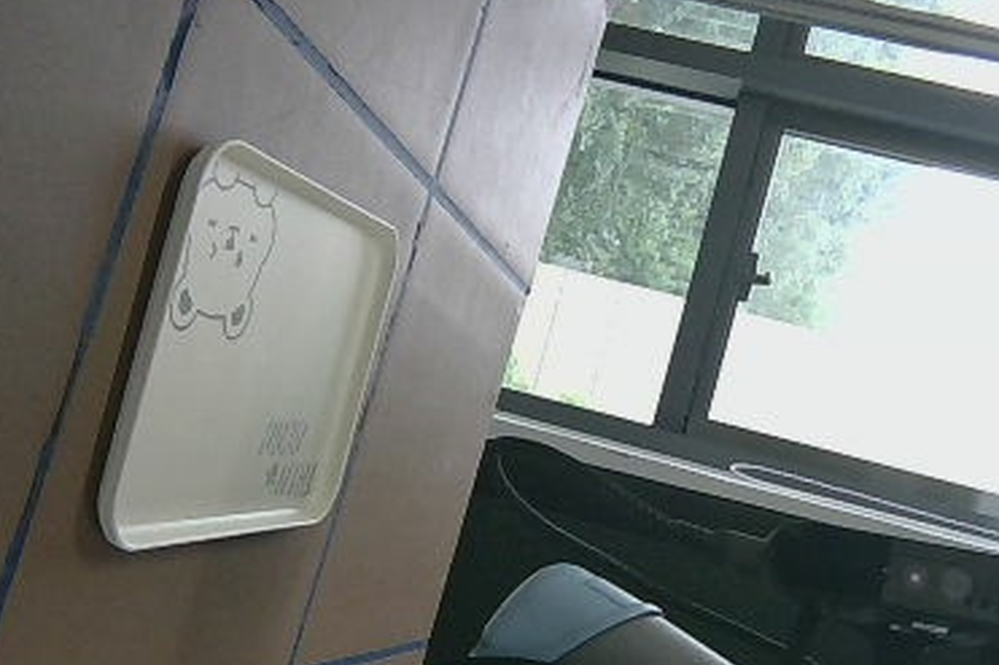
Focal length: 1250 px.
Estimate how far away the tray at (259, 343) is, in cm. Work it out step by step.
True size ≈ 22.2 cm
Opposite edges: (206, 538), (303, 179)
Size in the image = √((303 − 206)² + (538 − 179)²) = 372 px
Depth = focal length × true size ÷ size in the image = 1250 × 22.2 ÷ 372 = 74.6 cm
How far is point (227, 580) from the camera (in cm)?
80.2
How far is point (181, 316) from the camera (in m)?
0.66
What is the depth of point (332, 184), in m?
0.81
